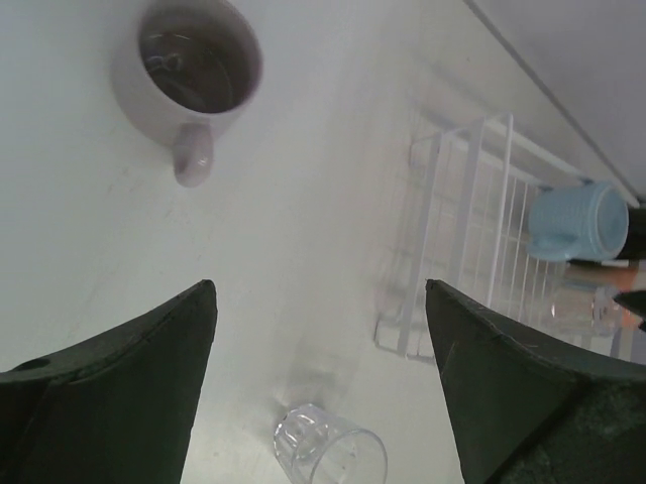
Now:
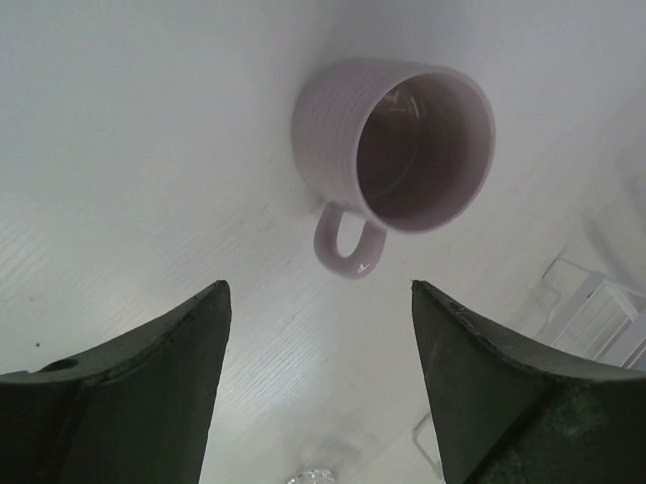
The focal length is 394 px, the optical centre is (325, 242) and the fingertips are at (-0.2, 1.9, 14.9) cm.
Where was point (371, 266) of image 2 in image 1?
[209, 157]
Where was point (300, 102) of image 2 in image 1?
[113, 75]
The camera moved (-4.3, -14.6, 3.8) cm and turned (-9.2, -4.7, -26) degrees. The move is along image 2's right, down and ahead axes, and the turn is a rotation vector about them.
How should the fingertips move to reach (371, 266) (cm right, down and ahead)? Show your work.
Same point in image 1: (209, 157)
Lens distortion: small
With the camera's turn undone = (209, 157) rotated by (9.2, 4.7, 26) degrees = (302, 54)
Disparity in y = 54 − 266 = -212 px
Pixels from centre = 54 − 242 = -188 px
Depth = (focal length × move down − pixels from centre × move ahead) ÷ disparity = (394 × (-14.6) − (-188) × 3.8) ÷ (-212) = (-5752.4 − (-714.4)) ÷ (-212) = -5038 ÷ (-212) = 23.8 cm
Right of the camera = (x − centre x) × depth ÷ focal length = (371 − 325) × 23.8 ÷ 394 = 2.8 cm
Down from the camera = (y − centre y) × depth ÷ focal length = (266 − 242) × 23.8 ÷ 394 = 1.4 cm
Offset = (right, down, depth) − fingertips = (2.8, 1.4, 23.8) − (-0.2, 1.9, 14.9) = (3.0, -0.5, 8.9) cm
Would closing now pinch that exact spot? no
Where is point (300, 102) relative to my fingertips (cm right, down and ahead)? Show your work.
Same point in image 1: (113, 75)
Lens distortion: small
With the camera's turn undone = (113, 75) rotated by (9.2, 4.7, 26) degrees = (247, -74)
Disparity in y = -74 − 102 = -176 px
Pixels from centre = -74 − 242 = -316 px
Depth = (focal length × move down − pixels from centre × move ahead) ÷ disparity = (394 × (-14.6) − (-316) × 3.8) ÷ (-176) = (-5752.4 − (-1200.8)) ÷ (-176) = -4551.6 ÷ (-176) = 25.9 cm
Right of the camera = (x − centre x) × depth ÷ focal length = (300 − 325) × 25.9 ÷ 394 = -1.6 cm
Down from the camera = (y − centre y) × depth ÷ focal length = (102 − 242) × 25.9 ÷ 394 = -9.2 cm
Offset = (right, down, depth) − fingertips = (-1.6, -9.2, 25.9) − (-0.2, 1.9, 14.9) = (-1.4, -11.1, 11.0) cm
Would closing now pinch that exact spot? no
